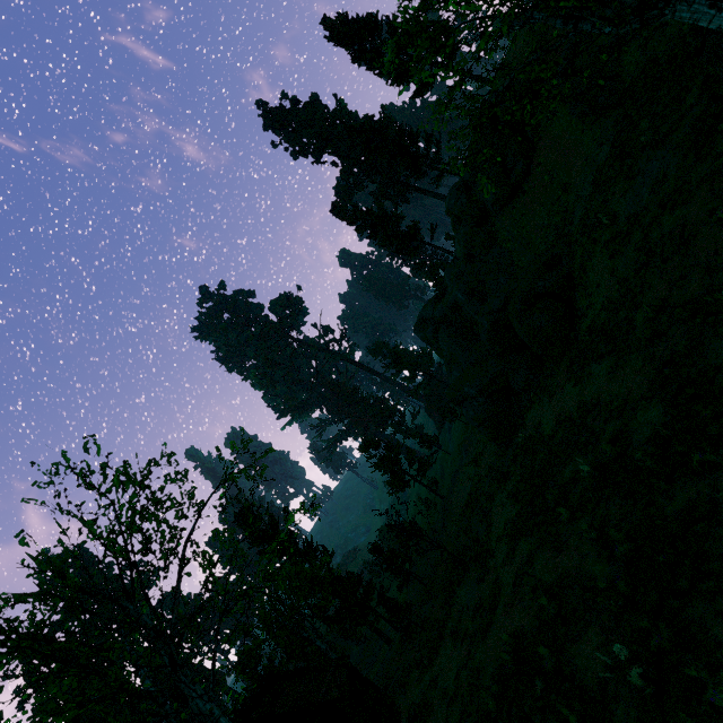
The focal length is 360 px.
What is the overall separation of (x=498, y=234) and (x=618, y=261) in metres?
15.8

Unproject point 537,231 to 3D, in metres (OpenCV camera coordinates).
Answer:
(12.06, -8.96, 24.81)

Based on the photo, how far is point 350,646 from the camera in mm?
62812

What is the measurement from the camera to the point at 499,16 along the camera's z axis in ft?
27.7

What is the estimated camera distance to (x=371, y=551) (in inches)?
1371

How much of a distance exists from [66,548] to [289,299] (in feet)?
195

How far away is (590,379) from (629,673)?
439 inches

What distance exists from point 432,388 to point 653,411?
59.7 m

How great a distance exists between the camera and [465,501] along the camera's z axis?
30344 mm

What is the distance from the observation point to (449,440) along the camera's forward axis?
59.5 m

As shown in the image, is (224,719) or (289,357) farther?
(289,357)

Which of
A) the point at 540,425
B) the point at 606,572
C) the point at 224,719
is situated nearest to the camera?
the point at 606,572

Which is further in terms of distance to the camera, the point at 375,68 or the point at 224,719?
the point at 375,68

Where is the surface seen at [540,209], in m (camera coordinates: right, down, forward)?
(11.78, -10.00, 23.78)

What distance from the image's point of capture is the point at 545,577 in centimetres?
1066

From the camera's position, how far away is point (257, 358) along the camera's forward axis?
7638 cm

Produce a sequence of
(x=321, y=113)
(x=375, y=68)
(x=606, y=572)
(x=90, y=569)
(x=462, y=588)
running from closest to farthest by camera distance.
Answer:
(x=606, y=572)
(x=462, y=588)
(x=375, y=68)
(x=321, y=113)
(x=90, y=569)

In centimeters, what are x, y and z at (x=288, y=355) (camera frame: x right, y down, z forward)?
(-1566, -134, 7769)

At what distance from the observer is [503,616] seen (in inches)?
486

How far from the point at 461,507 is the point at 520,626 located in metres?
19.0

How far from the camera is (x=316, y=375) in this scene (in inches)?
3071

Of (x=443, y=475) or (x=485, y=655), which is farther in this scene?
(x=443, y=475)

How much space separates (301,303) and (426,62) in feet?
204
